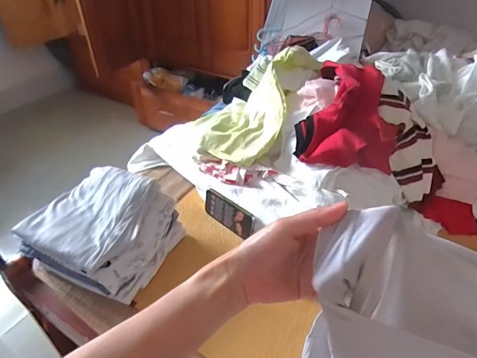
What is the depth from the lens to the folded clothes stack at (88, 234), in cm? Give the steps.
Edge pixels: (20, 221), (130, 304)
Physical size across the view ~ 27.7 cm
Size in the image = sqrt((130 - 20)**2 + (304 - 221)**2) = 138 px
Focal length ~ 340 px
Distance from the camera = focal length * physical size / size in the image = 340 * 27.7 / 138 = 68.2 cm
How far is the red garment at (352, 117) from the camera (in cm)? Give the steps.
Edge pixels: (345, 63), (345, 167)
Physical size across the view ~ 23.8 cm
Size in the image = 167 - 63 = 104 px
Distance from the camera = focal length * physical size / size in the image = 340 * 23.8 / 104 = 77.8 cm
